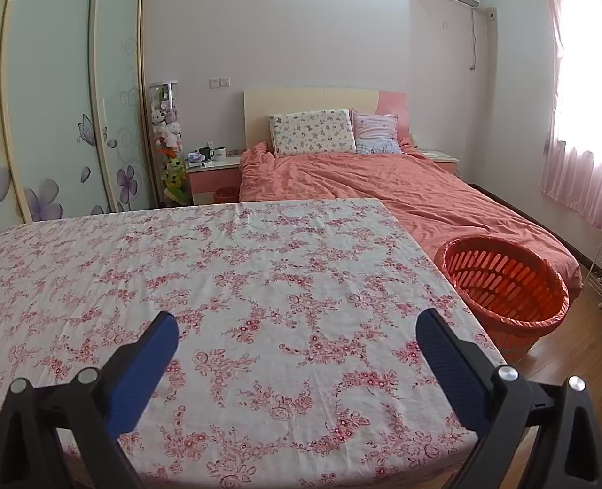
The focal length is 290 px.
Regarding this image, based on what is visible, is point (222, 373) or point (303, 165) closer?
point (222, 373)

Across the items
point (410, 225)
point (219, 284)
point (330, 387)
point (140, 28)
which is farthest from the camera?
point (140, 28)

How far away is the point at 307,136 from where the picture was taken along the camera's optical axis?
2.130 m

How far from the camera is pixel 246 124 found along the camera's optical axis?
217.2 cm

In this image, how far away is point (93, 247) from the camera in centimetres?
47.9

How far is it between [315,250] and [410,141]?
93.09 inches

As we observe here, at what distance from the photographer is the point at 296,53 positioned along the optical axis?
204.4 cm

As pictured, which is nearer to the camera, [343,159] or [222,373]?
[222,373]

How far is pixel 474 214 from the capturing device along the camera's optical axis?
1238mm

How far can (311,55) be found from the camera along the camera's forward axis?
81.30 inches

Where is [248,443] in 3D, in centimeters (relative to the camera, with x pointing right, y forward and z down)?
(-4.4, 20.1, 17.0)

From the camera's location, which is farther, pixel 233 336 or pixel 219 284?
pixel 219 284

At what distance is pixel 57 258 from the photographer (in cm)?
43.8

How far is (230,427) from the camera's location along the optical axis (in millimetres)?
214

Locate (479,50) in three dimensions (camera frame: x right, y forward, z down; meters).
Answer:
(1.962, 2.172, -2.102)

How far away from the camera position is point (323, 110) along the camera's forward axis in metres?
2.158

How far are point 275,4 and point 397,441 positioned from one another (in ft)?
8.868

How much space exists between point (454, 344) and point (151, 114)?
2.609 metres

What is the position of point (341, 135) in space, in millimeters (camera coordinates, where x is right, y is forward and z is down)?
(328, 2179, -868)

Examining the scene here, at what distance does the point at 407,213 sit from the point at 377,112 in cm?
147.1

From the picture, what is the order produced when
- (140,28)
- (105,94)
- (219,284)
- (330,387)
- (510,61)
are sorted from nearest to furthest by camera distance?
1. (330,387)
2. (219,284)
3. (105,94)
4. (140,28)
5. (510,61)

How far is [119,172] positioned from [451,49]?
3206 millimetres

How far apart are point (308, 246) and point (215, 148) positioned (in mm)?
2127
